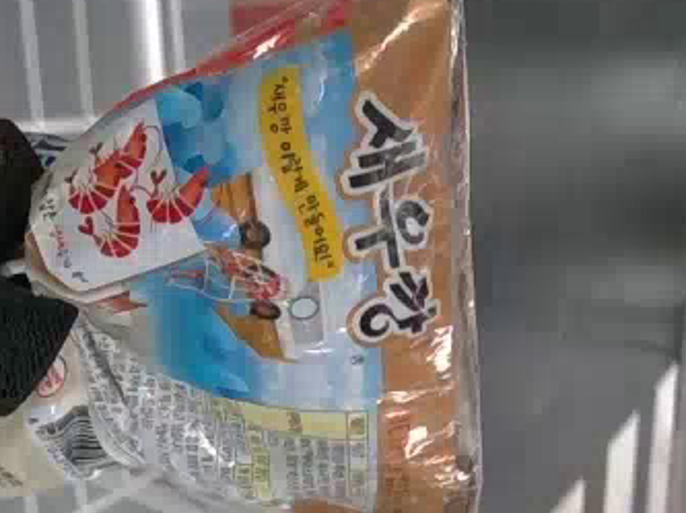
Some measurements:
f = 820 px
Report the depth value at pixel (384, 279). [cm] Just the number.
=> 16.3
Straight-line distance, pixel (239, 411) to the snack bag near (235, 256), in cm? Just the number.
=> 3.7
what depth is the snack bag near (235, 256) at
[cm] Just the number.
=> 15.8
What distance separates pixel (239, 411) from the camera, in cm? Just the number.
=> 17.4
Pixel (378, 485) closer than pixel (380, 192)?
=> No.
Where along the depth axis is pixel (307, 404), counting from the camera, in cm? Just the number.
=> 17.3
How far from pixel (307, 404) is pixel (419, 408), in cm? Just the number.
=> 2.5
